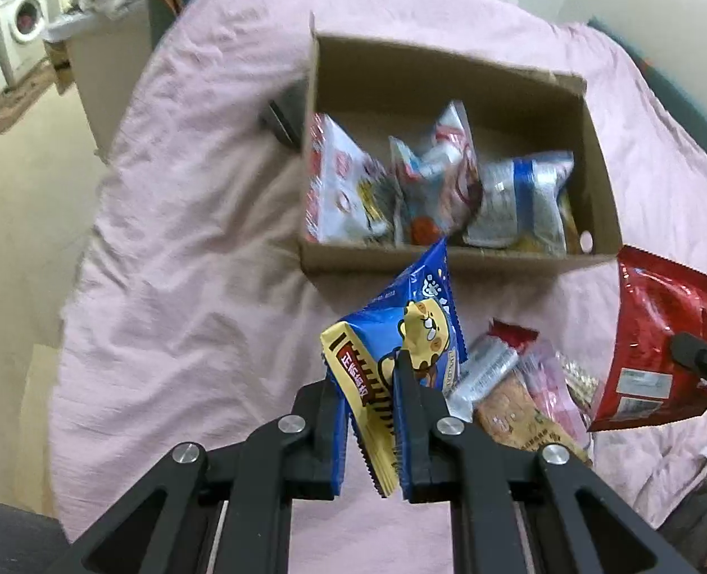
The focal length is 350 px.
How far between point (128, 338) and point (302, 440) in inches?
8.18

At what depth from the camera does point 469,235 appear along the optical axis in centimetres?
28.1

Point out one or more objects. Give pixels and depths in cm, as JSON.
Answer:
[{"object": "pink bed cover", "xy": [187, 224], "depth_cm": 27.8}, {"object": "open cardboard box", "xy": [599, 180], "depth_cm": 26.0}]

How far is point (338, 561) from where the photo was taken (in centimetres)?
16.6

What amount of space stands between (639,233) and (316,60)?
1.591 feet

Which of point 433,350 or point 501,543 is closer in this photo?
point 501,543

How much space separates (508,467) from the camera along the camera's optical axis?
64mm

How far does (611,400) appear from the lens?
15.5 cm

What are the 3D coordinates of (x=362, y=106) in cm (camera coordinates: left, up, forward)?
(-0.8, 18.3, 31.9)

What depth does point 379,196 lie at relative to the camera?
0.270m

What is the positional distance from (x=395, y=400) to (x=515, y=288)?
0.260 meters

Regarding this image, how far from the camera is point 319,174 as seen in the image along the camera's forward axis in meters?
0.232

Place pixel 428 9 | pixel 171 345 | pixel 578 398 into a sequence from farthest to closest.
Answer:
pixel 428 9, pixel 578 398, pixel 171 345

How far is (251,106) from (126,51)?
1.618 ft

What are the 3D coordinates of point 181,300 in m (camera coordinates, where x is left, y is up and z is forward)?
(0.129, -0.011, 0.237)

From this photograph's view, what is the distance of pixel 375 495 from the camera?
0.198m

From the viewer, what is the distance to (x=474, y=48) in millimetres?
554

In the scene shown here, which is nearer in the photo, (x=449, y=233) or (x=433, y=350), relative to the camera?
(x=433, y=350)
